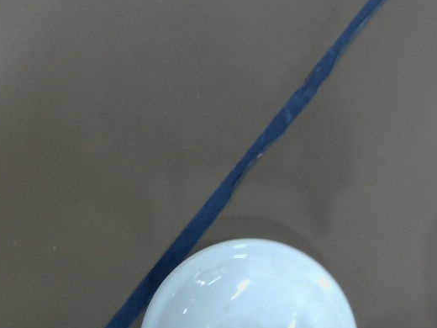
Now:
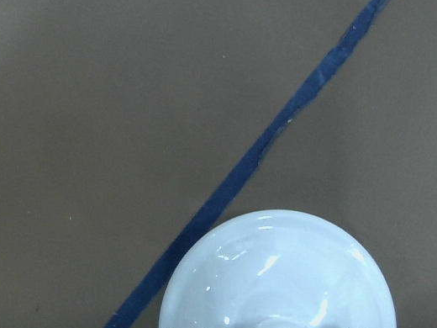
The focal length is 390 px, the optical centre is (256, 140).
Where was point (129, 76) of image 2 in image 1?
[113, 115]
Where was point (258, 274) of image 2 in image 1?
[230, 298]
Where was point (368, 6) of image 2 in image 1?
[330, 50]
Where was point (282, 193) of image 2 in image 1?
[254, 221]
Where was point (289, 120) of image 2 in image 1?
[259, 155]
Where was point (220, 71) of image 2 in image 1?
[196, 110]
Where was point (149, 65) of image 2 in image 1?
[130, 105]
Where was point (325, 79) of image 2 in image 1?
[292, 117]
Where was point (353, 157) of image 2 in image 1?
[318, 188]
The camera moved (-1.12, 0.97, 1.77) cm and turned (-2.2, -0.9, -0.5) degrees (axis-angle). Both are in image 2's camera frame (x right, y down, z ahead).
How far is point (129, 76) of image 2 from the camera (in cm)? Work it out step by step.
In image 1: (113, 115)
Lens distortion: small
Without the rotation = (113, 115) rotated by (2.2, 0.9, 0.5) degrees = (120, 99)
Parallax in y = 99 - 76 = 23 px
Pixels from centre = 99 - 140 = -41 px
Depth = (focal length * move down - pixels from centre * move ahead) / parallax = (390 * 0.97 - (-41) * 1.77) / 23 = (378.3 - (-72.57)) / 23 = 450.87 / 23 = 19.6 cm
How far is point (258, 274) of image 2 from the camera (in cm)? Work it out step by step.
In image 1: (230, 298)
Lens distortion: small
Without the rotation = (230, 298) rotated by (2.2, 0.9, 0.5) degrees = (235, 280)
Parallax in x = 235 - 258 = -23 px
Pixels from centre = 235 - 256 = -21 px
Depth = (focal length * move right - pixels from centre * move ahead) / parallax = (390 * (-1.12) - (-21) * 1.77) / (-23) = (-436.8 - (-37.17)) / (-23) = -399.63 / (-23) = 17.4 cm
